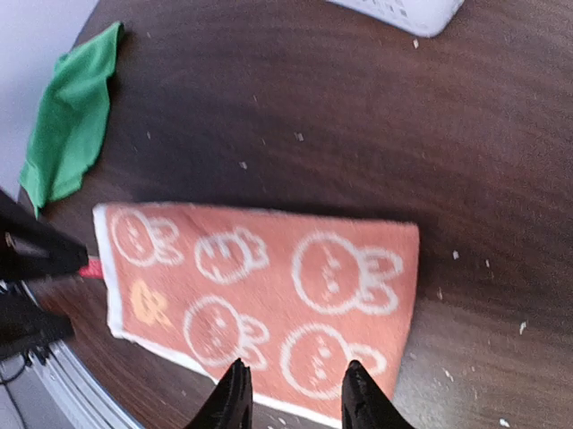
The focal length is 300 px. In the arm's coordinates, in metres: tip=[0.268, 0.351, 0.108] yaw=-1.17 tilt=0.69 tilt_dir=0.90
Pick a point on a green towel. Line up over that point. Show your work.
Green towel: pixel (64, 145)
Where the gripper would land: (348, 327)
Gap right in the image ≈ -0.357 m
Gap up in the image ≈ 0.189 m
Image right, in the arm's axes = (cos(yaw), sin(yaw)) = (cos(-1.17), sin(-1.17)) = (0.390, -0.921)
Image up, in the arm's axes = (-sin(yaw), cos(yaw)) = (0.921, 0.390)
Move = gap right × image right + gap up × image up = -0.357 × (0.390, -0.921) + 0.189 × (0.921, 0.390) = (0.035, 0.403) m
New position = tip + move = (0.268, 0.351) + (0.035, 0.403) = (0.303, 0.754) m
Distance to move = √(0.035² + 0.403²) = 0.405 m
Already lined up (within 0.02 m)? 0.405 ≥ 0.02, so no
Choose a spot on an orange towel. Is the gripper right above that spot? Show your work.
Orange towel: pixel (295, 295)
Where the gripper would land: (348, 327)
Gap right in the image ≈ -0.033 m
Gap up in the image ≈ 0.019 m
Image right, in the arm's axes = (cos(yaw), sin(yaw)) = (cos(-1.17), sin(-1.17)) = (0.390, -0.921)
Image up, in the arm's axes = (-sin(yaw), cos(yaw)) = (0.921, 0.390)
Move = gap right × image right + gap up × image up = -0.033 × (0.390, -0.921) + 0.019 × (0.921, 0.390) = (0.005, 0.038) m
New position = tip + move = (0.268, 0.351) + (0.005, 0.038) = (0.273, 0.389) m
Distance to move = √(0.005² + 0.038²) = 0.038 m
Lined up (within 0.02 m)? 0.038 ≥ 0.02, so no
